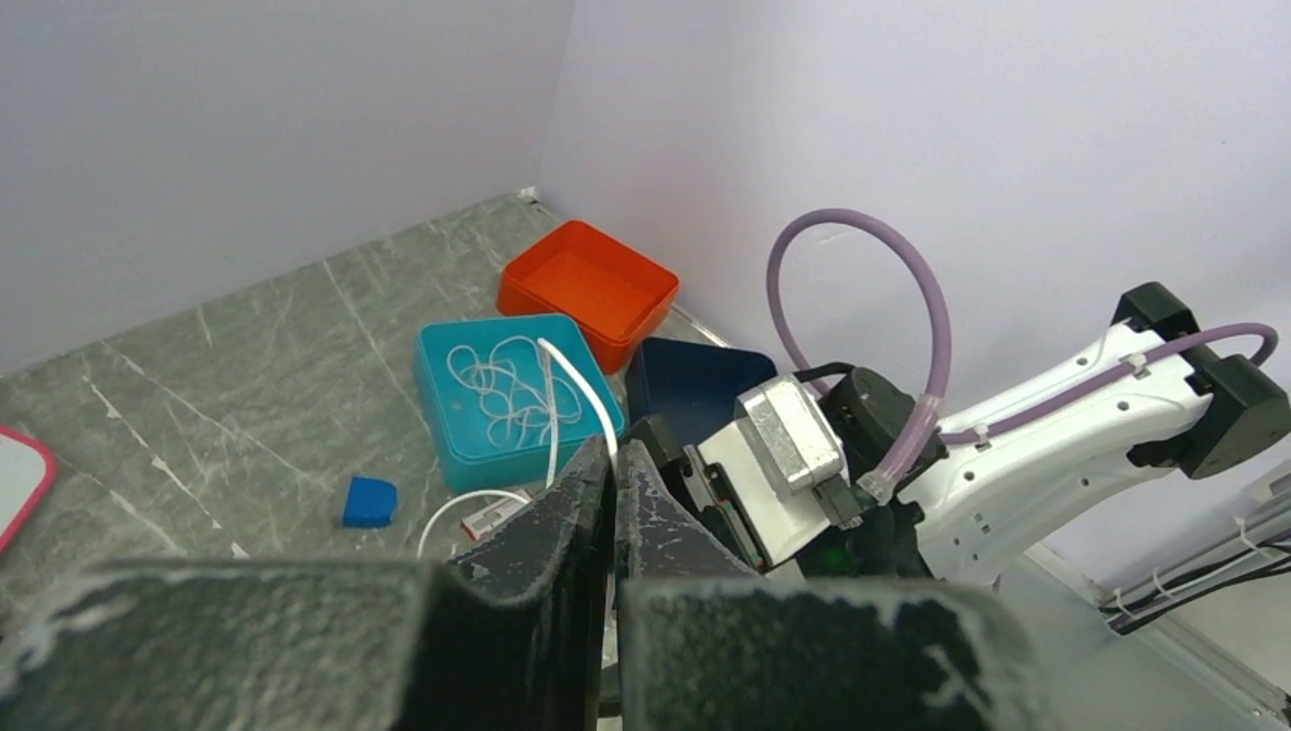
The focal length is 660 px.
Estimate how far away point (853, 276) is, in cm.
83.3
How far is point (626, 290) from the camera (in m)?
0.94
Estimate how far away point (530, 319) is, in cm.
76.9
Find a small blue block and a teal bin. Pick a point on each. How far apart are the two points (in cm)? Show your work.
Small blue block: at (373, 495), depth ≈ 59.6 cm
Teal bin: at (486, 456), depth ≈ 62.2 cm
Offset in the image plane ≈ 10.2 cm
Depth offset = 62.2 - 59.6 = 2.6 cm
Distance = sqrt(offset in the image plane^2 + depth offset^2) = sqrt(10.2^2 + 2.6^2) = 10.5 cm
